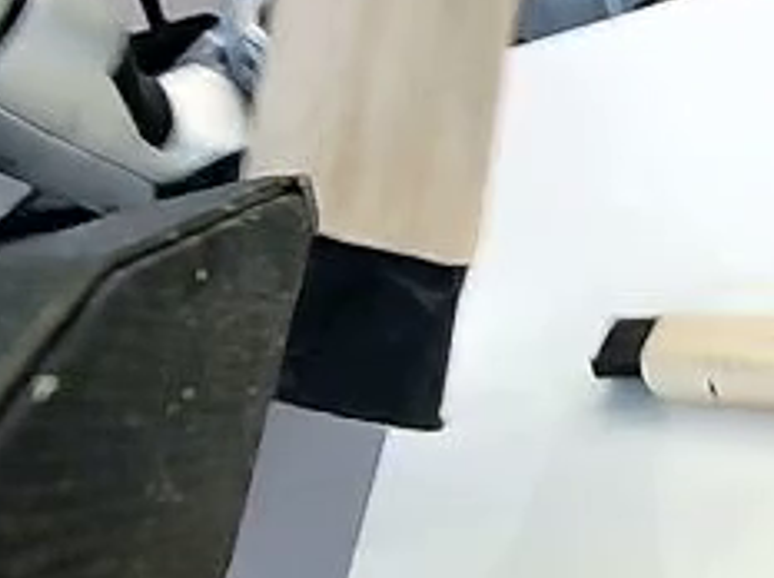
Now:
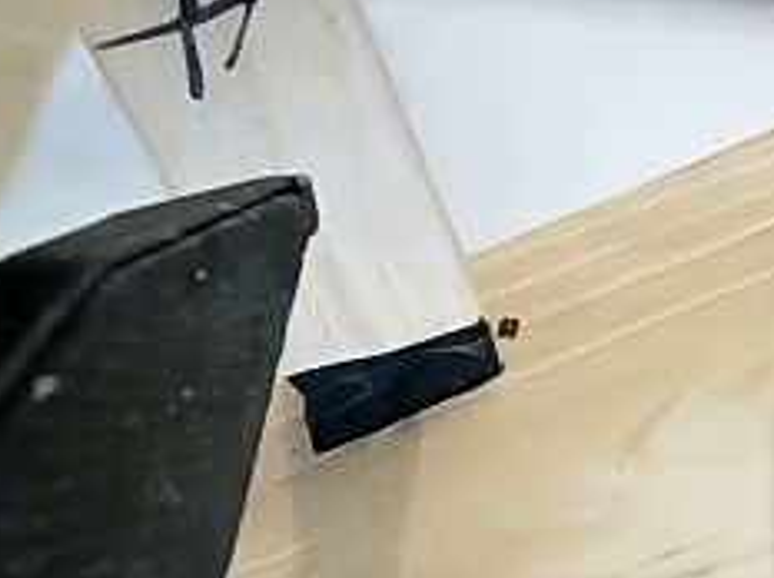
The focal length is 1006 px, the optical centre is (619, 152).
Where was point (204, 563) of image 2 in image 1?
on the gripper
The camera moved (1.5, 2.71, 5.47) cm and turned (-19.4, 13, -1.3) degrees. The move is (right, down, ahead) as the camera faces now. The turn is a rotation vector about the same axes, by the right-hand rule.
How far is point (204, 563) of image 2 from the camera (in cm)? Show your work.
Match in image 1: it moves with the camera, so can't triangulate
Depth by eye ≈ 8.1 cm
